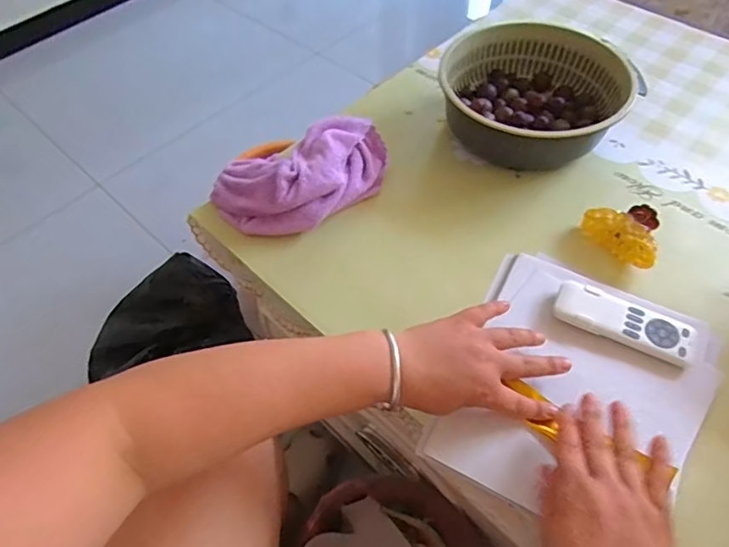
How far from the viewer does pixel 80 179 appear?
129.2cm

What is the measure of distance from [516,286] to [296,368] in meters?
0.27

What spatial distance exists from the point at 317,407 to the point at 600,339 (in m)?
0.29

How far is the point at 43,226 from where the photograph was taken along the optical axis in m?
1.26

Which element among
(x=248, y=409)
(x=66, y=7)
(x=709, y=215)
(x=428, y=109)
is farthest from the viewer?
(x=66, y=7)

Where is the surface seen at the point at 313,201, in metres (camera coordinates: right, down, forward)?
(-0.058, -0.081, 0.586)

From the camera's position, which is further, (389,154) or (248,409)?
(389,154)

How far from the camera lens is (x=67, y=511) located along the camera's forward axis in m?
0.27

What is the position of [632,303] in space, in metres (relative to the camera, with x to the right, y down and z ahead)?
(0.260, 0.029, 0.526)

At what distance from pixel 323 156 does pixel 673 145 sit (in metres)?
0.45

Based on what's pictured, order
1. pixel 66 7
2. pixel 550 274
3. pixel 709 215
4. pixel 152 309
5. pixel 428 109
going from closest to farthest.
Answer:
pixel 550 274
pixel 709 215
pixel 428 109
pixel 152 309
pixel 66 7

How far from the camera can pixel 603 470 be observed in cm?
39.5

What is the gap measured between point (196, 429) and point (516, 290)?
347 millimetres

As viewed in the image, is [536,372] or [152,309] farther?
[152,309]

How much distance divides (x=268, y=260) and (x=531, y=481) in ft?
1.12

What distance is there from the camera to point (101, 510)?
0.29 metres

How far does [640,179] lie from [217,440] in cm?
57.1

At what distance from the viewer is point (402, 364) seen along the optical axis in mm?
422

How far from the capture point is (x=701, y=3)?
3.792ft

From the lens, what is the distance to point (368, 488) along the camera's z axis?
0.68 meters

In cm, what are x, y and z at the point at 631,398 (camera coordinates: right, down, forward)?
(23.9, 11.2, 48.4)

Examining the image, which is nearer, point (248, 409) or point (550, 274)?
point (248, 409)

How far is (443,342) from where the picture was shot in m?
0.44
